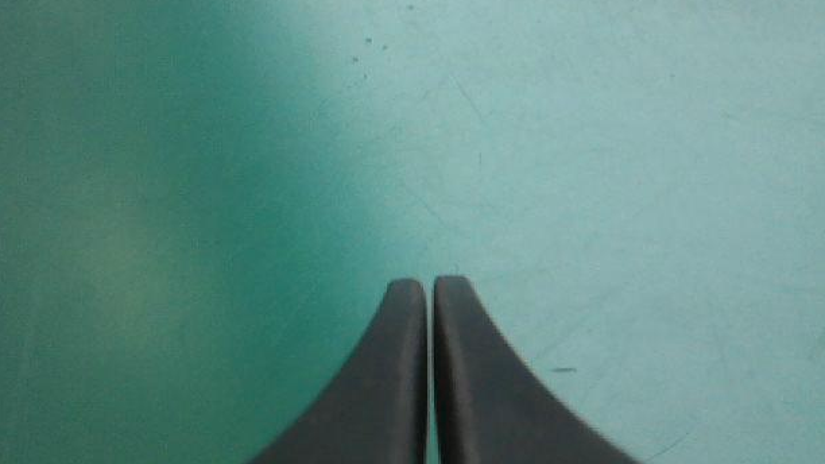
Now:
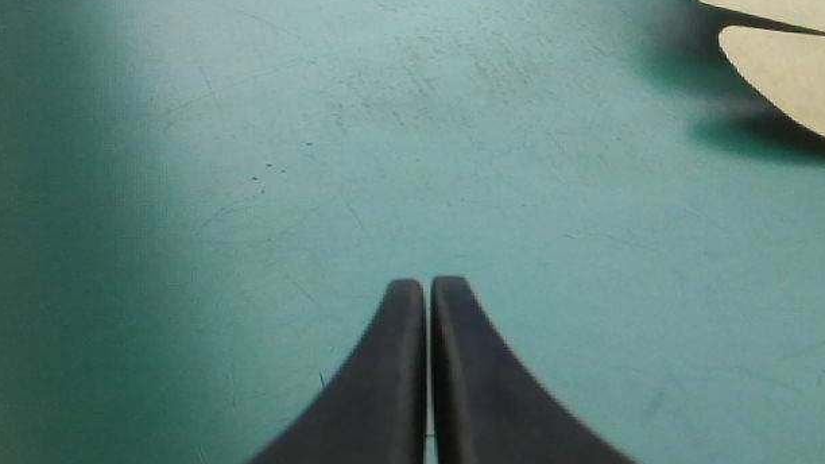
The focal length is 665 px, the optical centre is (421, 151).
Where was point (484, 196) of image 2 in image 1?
[622, 66]
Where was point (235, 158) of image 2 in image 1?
[330, 33]
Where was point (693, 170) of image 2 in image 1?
out of view
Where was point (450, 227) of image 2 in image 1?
[582, 111]
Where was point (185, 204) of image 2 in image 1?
[285, 96]
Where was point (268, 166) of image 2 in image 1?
[368, 41]
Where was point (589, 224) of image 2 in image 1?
[757, 98]
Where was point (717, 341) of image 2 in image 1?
out of view
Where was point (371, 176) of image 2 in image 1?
[484, 46]
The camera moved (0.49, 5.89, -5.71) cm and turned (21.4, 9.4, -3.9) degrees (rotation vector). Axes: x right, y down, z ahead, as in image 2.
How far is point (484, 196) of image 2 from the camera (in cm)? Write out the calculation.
In image 1: (622, 66)
Lens distortion: small
With the camera's turn undone = (622, 66) rotated by (-21.4, -9.4, 3.9) degrees = (507, 327)
Disparity in y = 327 - 196 = 131 px
Pixels from centre = 327 - 151 = 176 px
Depth = (focal length × move down - pixels from centre × move ahead) / disparity = (665 × 5.89 - 176 × (-5.71)) / 131 = (3916.85 - (-1004.96)) / 131 = 4921.81 / 131 = 37.6 cm
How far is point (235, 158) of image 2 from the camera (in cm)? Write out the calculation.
In image 1: (330, 33)
Lens distortion: small
With the camera's turn undone = (330, 33) rotated by (-21.4, -9.4, 3.9) degrees = (214, 275)
Disparity in y = 275 - 158 = 117 px
Pixels from centre = 275 - 151 = 124 px
Depth = (focal length × move down - pixels from centre × move ahead) / disparity = (665 × 5.89 - 124 × (-5.71)) / 117 = (3916.85 - (-708.04)) / 117 = 4624.89 / 117 = 39.5 cm
